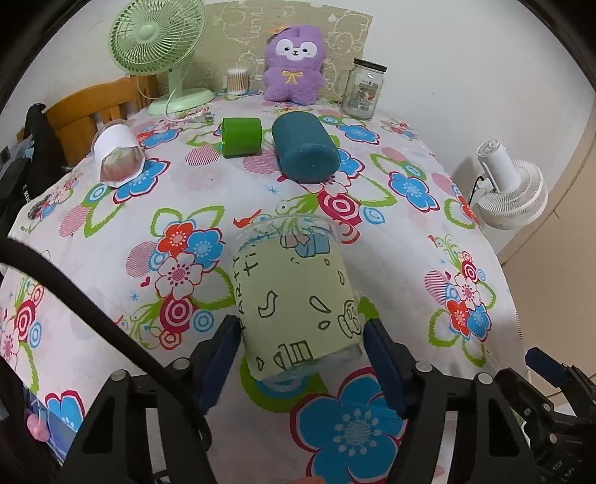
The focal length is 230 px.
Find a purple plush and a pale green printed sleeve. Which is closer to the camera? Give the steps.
Purple plush: at (294, 63), depth ≈ 35.8 cm
Pale green printed sleeve: at (294, 294), depth ≈ 10.0 cm
Comparison: 10.0 < 35.8
Closer: pale green printed sleeve
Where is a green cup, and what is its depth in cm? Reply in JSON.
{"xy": [241, 136], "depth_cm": 23.7}
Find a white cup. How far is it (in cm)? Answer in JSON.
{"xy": [117, 156], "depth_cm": 18.6}
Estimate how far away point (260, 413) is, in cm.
11.6
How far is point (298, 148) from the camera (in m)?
0.210
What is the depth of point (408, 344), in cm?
15.4
